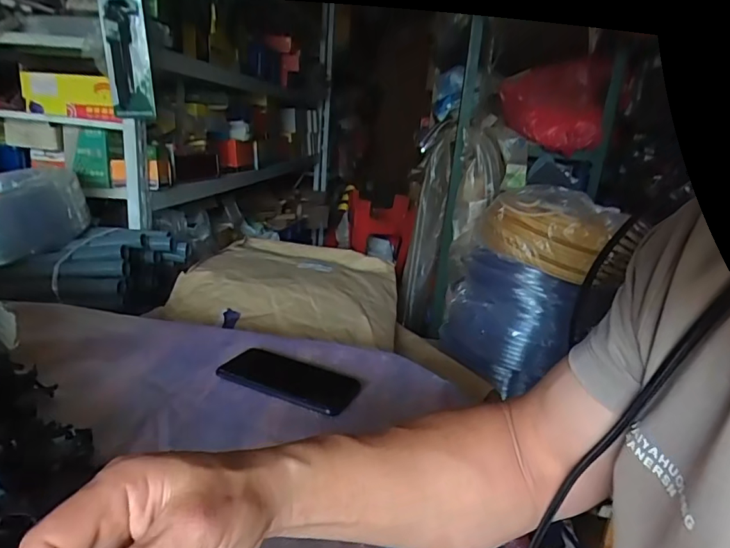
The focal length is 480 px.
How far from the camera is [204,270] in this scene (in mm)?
1058

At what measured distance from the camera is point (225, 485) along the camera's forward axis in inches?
9.23

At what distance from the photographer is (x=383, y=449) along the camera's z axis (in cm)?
31.4

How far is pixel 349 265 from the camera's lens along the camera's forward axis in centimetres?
147.8

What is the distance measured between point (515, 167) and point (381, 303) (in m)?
0.46

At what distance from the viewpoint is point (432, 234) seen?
135.4 cm

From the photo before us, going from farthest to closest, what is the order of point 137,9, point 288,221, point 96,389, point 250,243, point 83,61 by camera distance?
point 288,221, point 250,243, point 83,61, point 137,9, point 96,389

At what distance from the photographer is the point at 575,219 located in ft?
2.96

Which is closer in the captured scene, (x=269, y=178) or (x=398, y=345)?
(x=398, y=345)

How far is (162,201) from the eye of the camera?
48.11 inches

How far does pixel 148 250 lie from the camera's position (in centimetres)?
100.2

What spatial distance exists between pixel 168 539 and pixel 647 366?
0.812 feet

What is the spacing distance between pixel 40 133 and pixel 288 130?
1.54 meters

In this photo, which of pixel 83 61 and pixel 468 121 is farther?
pixel 468 121

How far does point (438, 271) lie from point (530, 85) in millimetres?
540

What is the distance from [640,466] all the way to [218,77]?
54.52 inches

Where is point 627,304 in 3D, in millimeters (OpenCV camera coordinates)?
(152, 18, 279)

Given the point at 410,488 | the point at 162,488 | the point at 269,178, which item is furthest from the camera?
the point at 269,178

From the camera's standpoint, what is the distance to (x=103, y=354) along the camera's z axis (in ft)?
1.94

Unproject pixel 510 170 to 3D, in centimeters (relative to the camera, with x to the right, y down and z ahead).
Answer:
(34.2, -24.3, 113.2)

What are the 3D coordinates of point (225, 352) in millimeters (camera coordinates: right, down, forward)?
(-180, 101, 619)

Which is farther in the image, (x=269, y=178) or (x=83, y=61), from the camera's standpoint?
(x=269, y=178)

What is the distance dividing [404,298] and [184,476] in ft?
4.05
